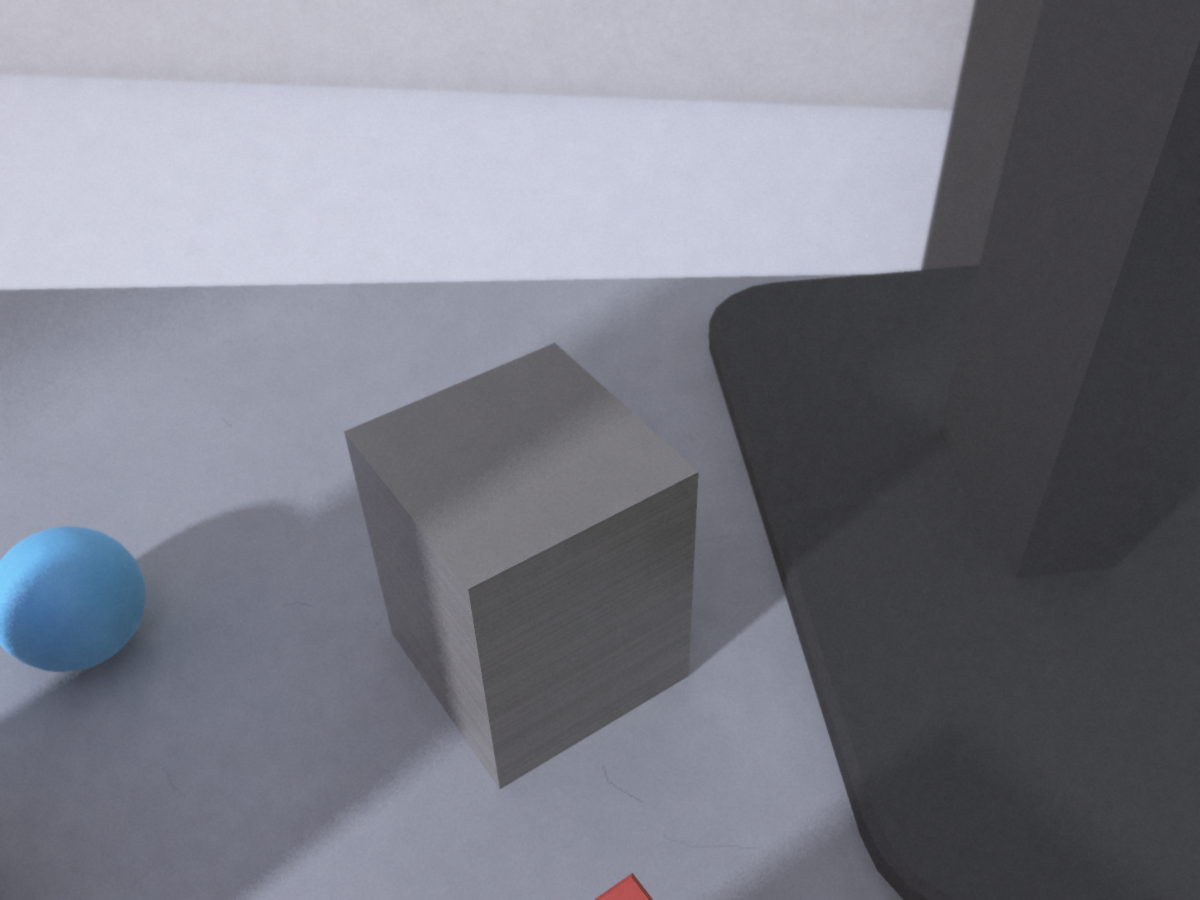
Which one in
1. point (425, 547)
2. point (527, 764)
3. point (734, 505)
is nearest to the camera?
point (425, 547)

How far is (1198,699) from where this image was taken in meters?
0.24

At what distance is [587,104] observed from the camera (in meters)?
2.62

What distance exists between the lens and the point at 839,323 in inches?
13.84

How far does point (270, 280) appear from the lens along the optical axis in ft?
6.88

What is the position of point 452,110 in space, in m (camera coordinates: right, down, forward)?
(-0.348, -0.802, 2.618)

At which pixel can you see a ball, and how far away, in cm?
(68, 598), 24.9 cm

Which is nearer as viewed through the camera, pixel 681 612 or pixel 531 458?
pixel 531 458

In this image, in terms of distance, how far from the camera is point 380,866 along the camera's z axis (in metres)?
0.23

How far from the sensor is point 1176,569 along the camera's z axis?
272 mm

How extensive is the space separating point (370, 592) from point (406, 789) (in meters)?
0.06

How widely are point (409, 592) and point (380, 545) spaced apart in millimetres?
13

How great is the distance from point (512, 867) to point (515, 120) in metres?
2.50

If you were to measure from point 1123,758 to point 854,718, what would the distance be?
5.6 cm

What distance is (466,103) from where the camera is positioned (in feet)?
8.68

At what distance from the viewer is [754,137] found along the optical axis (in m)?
2.48

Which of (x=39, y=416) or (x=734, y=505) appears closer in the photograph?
(x=734, y=505)

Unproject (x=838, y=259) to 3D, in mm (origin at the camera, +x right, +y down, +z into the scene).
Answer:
(453, -361, 2103)
